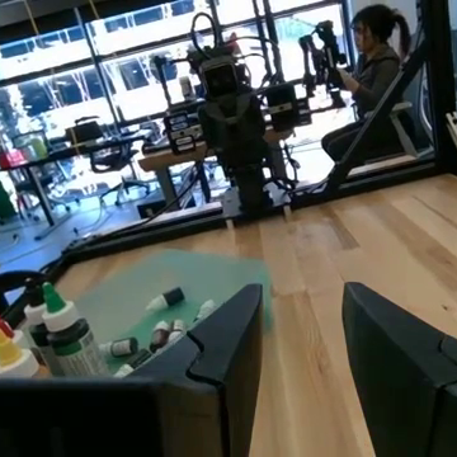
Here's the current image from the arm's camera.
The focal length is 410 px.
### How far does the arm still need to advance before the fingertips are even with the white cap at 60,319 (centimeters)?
20.4

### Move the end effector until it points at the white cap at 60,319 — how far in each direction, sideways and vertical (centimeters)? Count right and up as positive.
-18.7, -13.2

